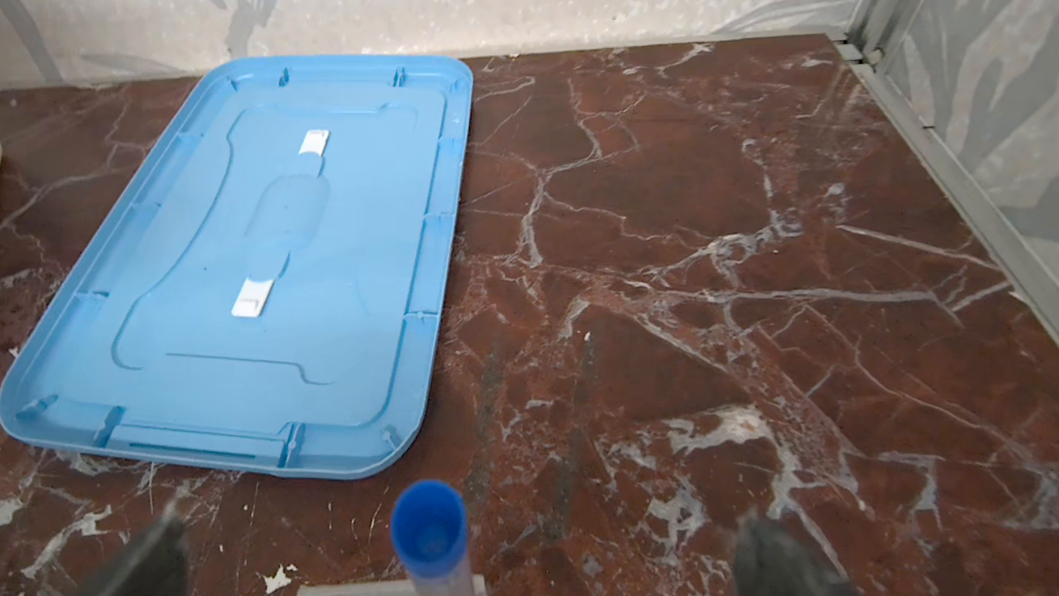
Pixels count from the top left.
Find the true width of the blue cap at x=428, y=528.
0.6 inches

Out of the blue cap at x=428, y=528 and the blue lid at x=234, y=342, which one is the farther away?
the blue lid

